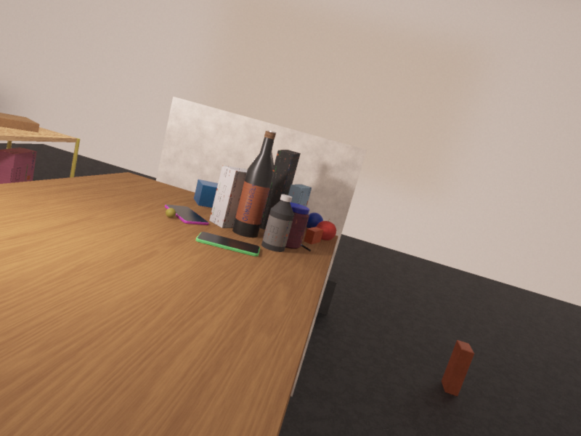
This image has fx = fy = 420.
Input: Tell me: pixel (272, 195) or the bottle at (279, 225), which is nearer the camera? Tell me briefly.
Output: The bottle at (279, 225) is in front.
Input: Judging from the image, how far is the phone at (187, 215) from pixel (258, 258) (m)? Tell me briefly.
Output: Approximately 0.305 m.
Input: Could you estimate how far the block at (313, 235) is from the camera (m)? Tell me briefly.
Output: The block at (313, 235) sits about 1.302 m away.
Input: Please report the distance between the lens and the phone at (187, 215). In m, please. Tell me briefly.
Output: The phone at (187, 215) sits about 1.217 m away.
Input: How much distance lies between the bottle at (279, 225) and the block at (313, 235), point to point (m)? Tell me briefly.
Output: I'd say 0.216 m.
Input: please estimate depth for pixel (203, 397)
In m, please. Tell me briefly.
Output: About 0.487 m.
